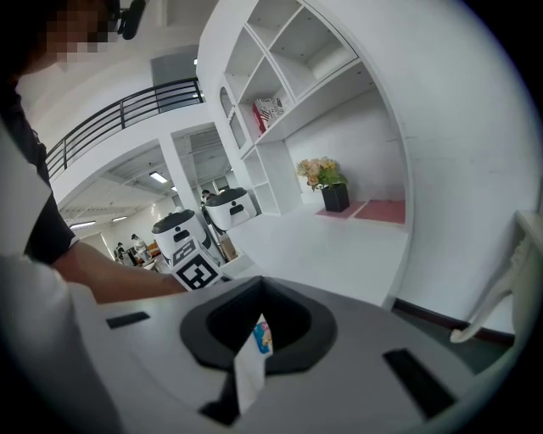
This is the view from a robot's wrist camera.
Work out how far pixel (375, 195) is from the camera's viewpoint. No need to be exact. 20 in or so.
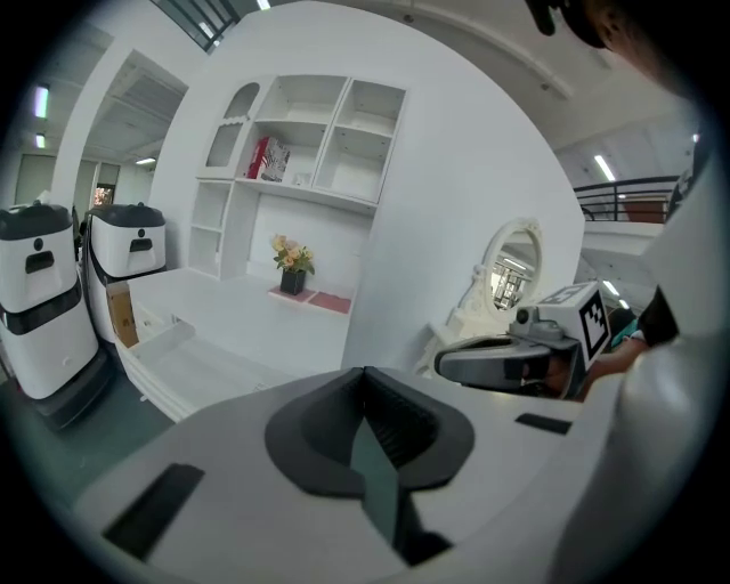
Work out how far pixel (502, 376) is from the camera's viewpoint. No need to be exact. 4 in or so.
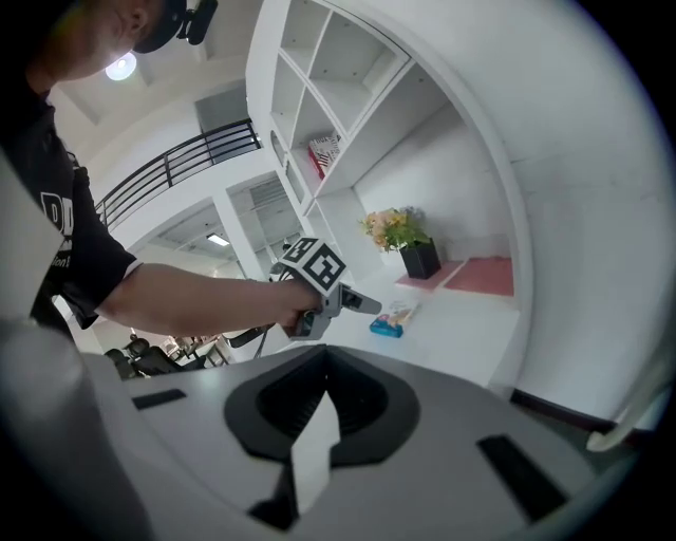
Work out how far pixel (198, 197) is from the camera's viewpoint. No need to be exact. 67 in or so.
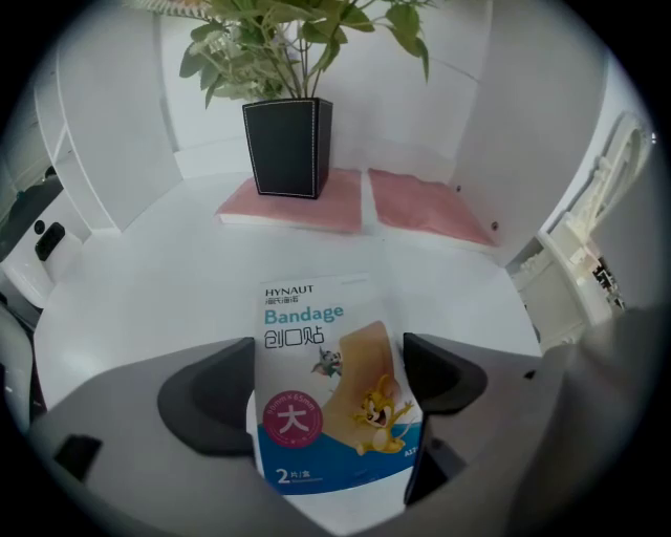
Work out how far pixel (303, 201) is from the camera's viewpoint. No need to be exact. 8 in or so.
